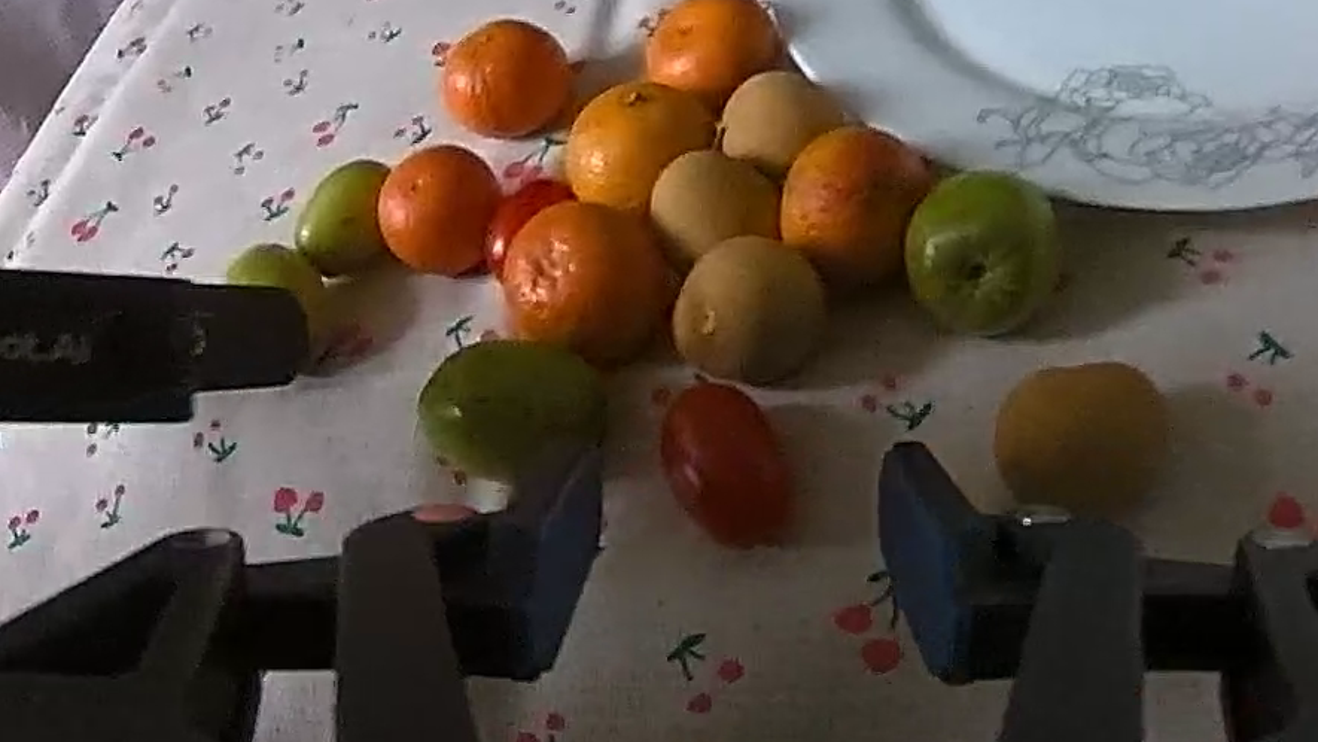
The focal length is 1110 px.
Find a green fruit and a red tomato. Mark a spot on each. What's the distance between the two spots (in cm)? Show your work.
Green fruit: pixel (510, 404), depth ≈ 19.4 cm
Red tomato: pixel (726, 464), depth ≈ 18.1 cm
Gap in the image plane ≈ 4.0 cm
Depth gap = 19.4 − 18.1 = 1.3 cm
Distance = √(gap in the image plane² + depth gap²) = √(4.0² + 1.3²) = 4.2 cm
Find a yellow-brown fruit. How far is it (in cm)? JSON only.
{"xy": [1080, 434], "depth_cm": 16.1}
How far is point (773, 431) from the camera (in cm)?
18.7
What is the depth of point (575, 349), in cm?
20.9
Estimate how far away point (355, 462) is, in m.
0.217
